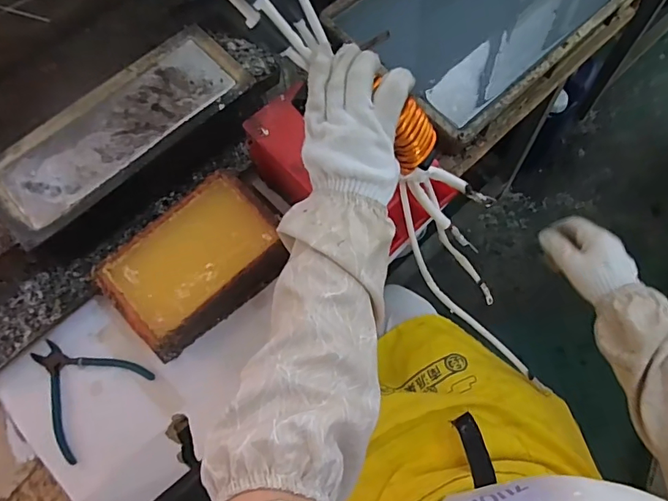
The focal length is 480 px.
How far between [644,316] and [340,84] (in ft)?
1.20

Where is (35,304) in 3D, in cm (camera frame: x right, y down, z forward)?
(-37.5, 6.8, 66.7)

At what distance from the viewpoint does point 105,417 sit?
2.002 ft

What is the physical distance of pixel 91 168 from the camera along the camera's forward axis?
63.2 centimetres

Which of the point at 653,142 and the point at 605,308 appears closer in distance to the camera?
the point at 605,308

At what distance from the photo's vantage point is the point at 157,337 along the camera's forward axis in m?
0.57

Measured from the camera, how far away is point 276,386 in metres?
0.34

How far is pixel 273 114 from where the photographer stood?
1.972 ft

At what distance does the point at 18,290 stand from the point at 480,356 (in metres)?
0.61

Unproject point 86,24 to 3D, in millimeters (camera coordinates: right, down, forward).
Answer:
(-397, -369, 830)

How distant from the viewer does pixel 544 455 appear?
0.52 m

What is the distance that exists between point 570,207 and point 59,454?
1.40 meters

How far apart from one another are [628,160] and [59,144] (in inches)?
60.43

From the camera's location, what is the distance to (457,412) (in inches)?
22.17

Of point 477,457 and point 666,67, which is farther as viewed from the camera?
point 666,67

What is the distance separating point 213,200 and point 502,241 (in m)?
1.05

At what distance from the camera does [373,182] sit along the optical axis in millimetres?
410

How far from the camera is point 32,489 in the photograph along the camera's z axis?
61.7 centimetres

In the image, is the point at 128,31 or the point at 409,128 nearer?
the point at 409,128

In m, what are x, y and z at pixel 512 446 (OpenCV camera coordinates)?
(0.201, 0.218, 0.528)

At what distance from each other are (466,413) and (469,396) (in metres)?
0.03

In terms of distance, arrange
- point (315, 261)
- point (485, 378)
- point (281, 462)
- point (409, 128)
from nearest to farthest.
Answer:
point (281, 462) → point (315, 261) → point (409, 128) → point (485, 378)

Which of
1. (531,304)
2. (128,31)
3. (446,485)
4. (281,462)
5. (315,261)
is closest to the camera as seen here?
(281,462)
